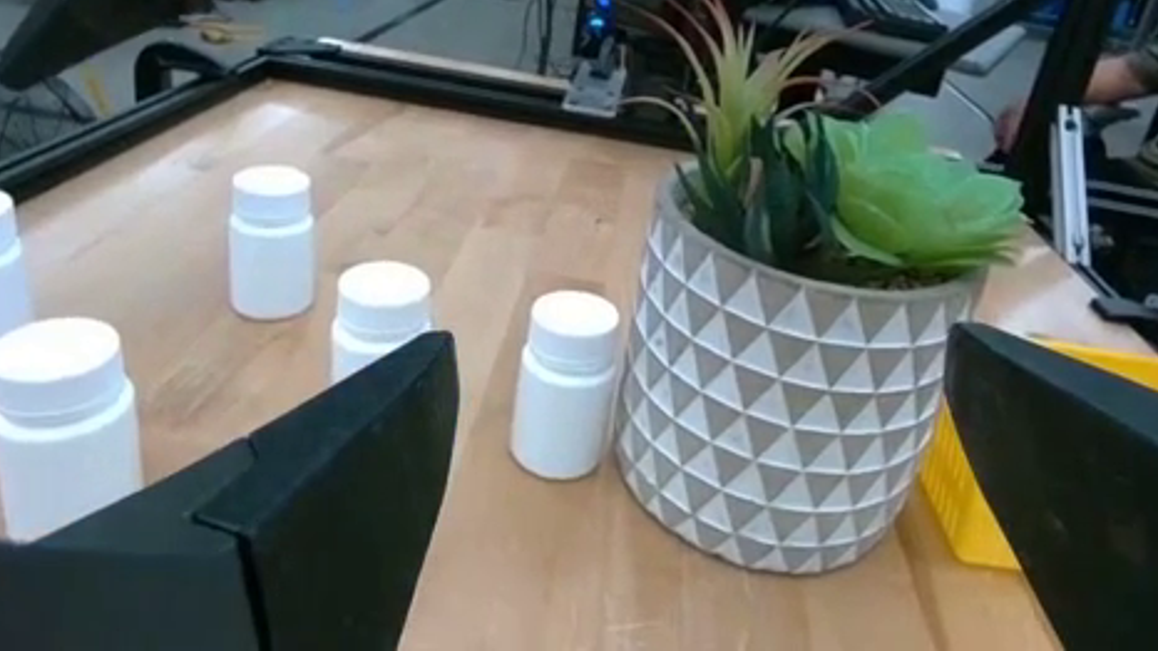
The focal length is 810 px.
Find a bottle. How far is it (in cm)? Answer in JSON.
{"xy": [60, 416], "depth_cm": 24.7}
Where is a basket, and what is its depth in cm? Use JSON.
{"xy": [977, 542], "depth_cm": 32.9}
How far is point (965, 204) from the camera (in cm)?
27.3
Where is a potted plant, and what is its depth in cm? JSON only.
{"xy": [828, 229], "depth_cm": 26.5}
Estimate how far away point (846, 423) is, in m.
0.28
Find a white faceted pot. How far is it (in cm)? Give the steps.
Pixel: (779, 406)
Endpoints: (630, 349), (927, 440)
Apparent size = sqrt((927 - 630)^2 + (440 - 349)^2) = 311 px
Real size ≈ 11.6 cm
Depth = focal length * real size / apparent size = 810 * 11.6 / 311 = 30.2 cm
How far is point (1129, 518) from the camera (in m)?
0.07
